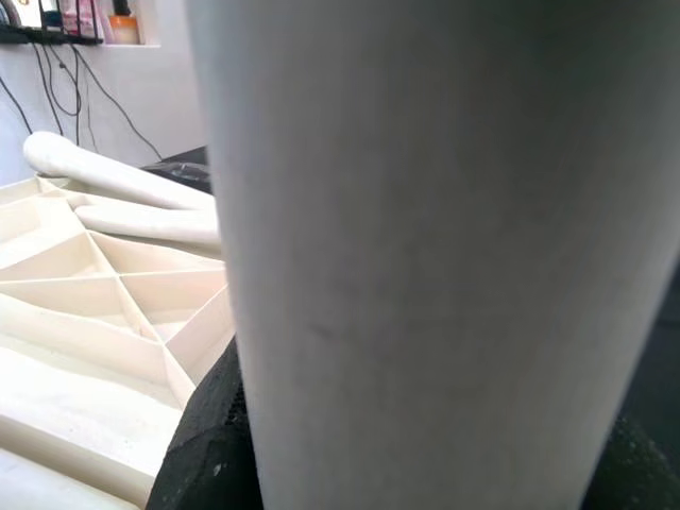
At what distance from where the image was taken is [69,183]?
43.5 centimetres

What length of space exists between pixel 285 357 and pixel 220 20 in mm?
46

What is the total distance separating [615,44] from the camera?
48 mm

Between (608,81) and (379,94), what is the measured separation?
0.03 meters

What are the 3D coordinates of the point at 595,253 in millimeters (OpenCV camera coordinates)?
(32, 0, 54)

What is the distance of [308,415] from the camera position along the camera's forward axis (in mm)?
61

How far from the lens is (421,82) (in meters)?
0.05

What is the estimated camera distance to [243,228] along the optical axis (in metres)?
0.06

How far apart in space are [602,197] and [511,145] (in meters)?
0.01

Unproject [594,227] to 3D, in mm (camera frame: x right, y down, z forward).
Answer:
(31, -3, 53)

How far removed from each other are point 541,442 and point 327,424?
29mm

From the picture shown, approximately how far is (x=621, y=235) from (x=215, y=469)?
6.2 cm

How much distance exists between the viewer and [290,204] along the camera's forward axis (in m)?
0.06

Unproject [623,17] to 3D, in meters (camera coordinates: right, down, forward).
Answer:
(0.031, -0.026, 0.047)

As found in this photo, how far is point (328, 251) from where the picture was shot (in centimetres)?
5.6

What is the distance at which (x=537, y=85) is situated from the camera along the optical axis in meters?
0.05

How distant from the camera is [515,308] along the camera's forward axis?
0.05 metres
